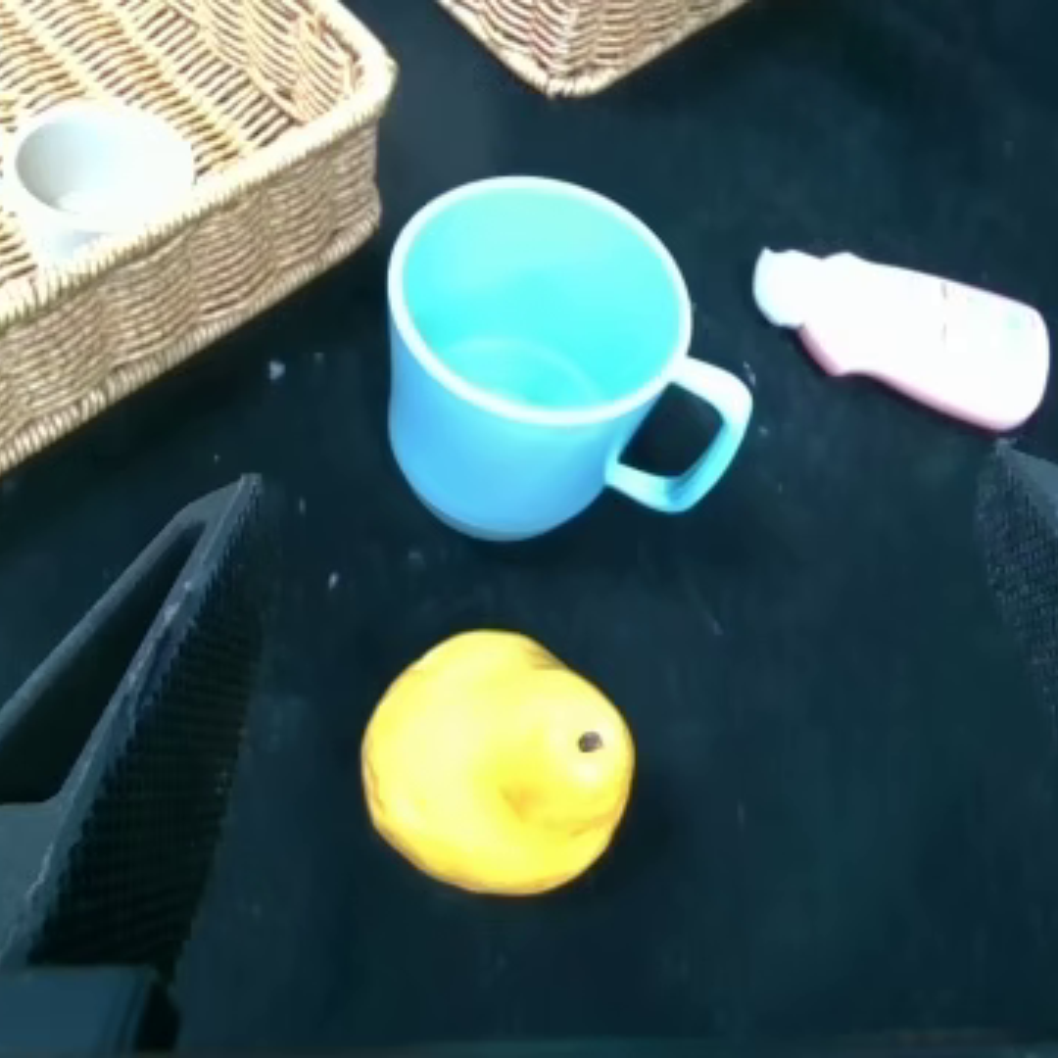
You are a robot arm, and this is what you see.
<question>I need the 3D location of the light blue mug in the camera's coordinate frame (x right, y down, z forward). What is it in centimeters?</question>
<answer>[-0.3, -7.5, 29.4]</answer>
